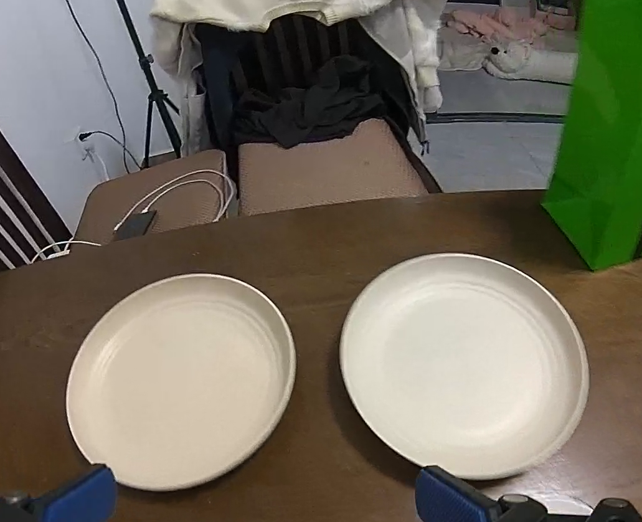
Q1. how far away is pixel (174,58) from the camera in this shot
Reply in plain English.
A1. About 98.5 cm from the camera.

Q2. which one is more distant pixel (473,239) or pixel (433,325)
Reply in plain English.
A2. Pixel (473,239) lies farther out.

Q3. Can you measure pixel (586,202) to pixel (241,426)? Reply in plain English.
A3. roughly 38.0 cm

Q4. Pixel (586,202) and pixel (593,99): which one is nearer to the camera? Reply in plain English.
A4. Pixel (593,99) sits closer.

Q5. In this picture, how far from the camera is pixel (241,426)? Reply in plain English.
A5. Roughly 32.5 cm from the viewpoint.

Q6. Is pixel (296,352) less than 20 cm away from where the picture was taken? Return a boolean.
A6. false

